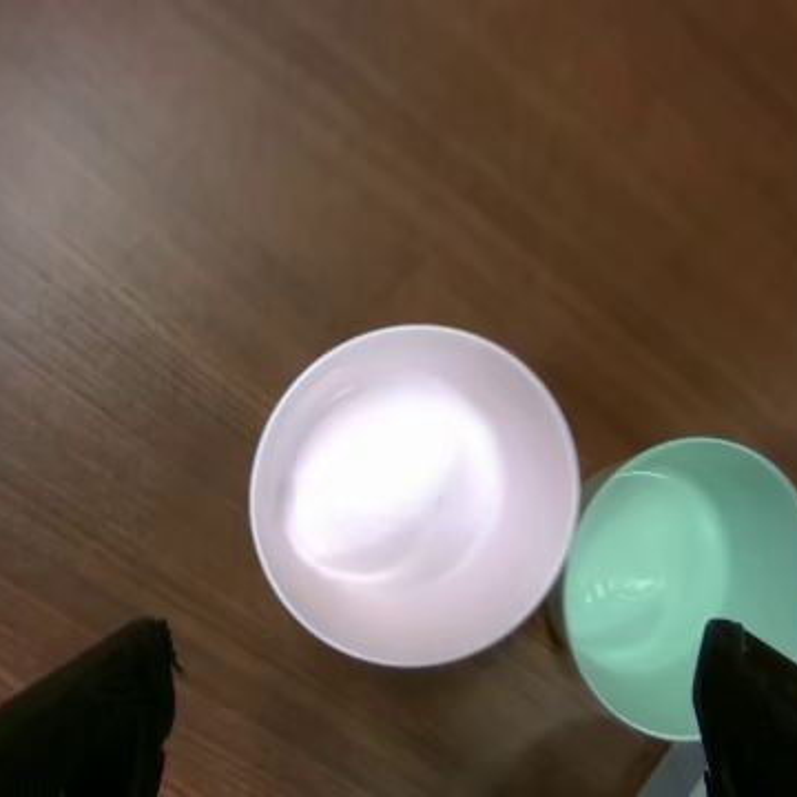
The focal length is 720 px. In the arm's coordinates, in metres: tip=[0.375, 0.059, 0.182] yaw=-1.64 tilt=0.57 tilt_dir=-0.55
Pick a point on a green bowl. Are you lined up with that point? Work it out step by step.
Green bowl: pixel (696, 532)
Where the gripper would land: (293, 506)
Offset right in the image: about 0.185 m
Offset up in the image: about -0.015 m
Image right, in the arm's axes = (cos(yaw), sin(yaw)) = (cos(-1.64), sin(-1.64)) = (-0.069, -0.998)
Image up, in the arm's axes = (-sin(yaw), cos(yaw)) = (0.998, -0.069)
Move = offset right * image right + offset up * image up = 0.185 * (-0.069, -0.998) + (-0.015) * (0.998, -0.069) = (-0.028, -0.184) m
Goal = tip + move = (0.375, 0.059) + (-0.028, -0.184) = (0.347, -0.125) m
Length of the move = sqrt((-0.028)^2 + (-0.184)^2) = 0.186 m
Lined up (within 0.02 m)? 0.186 >= 0.02, so no
